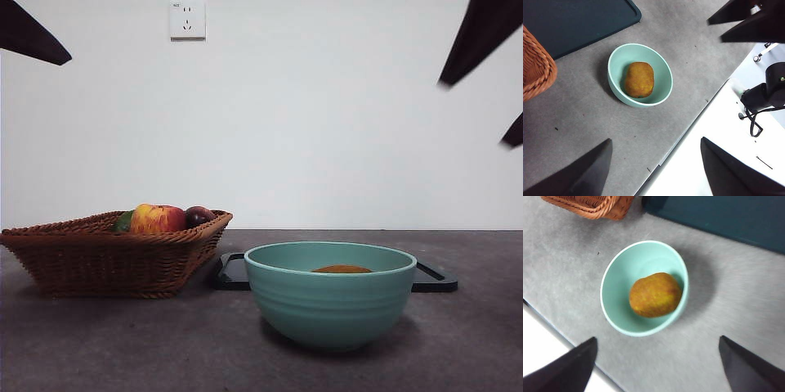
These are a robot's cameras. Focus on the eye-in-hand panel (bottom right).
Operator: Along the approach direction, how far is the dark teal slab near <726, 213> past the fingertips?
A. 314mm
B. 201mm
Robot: B. 201mm
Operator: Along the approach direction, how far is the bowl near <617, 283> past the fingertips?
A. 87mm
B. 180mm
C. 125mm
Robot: B. 180mm
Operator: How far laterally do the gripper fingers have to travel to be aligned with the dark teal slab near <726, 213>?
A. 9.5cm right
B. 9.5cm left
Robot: A. 9.5cm right
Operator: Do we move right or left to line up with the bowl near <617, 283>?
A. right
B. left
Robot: B. left
